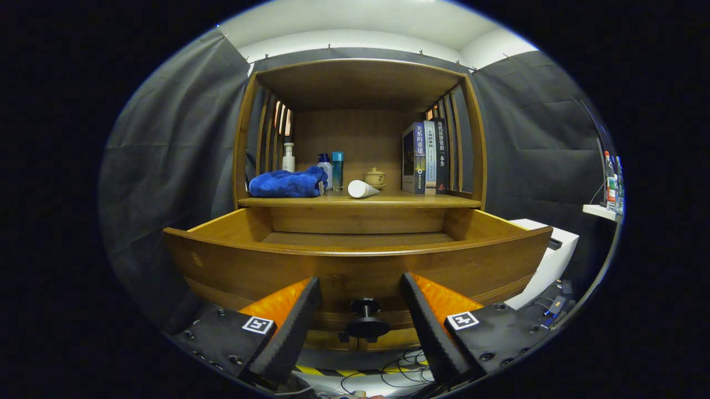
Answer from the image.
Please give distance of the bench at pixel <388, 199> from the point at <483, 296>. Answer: approx 0.277 m
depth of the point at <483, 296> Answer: Close to 0.157 m.
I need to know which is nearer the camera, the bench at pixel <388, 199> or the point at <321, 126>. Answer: The bench at pixel <388, 199> is in front.
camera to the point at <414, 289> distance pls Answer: The point at <414, 289> sits about 0.115 m away.
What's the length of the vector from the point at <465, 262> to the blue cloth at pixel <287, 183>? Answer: It comes to 0.370 m.
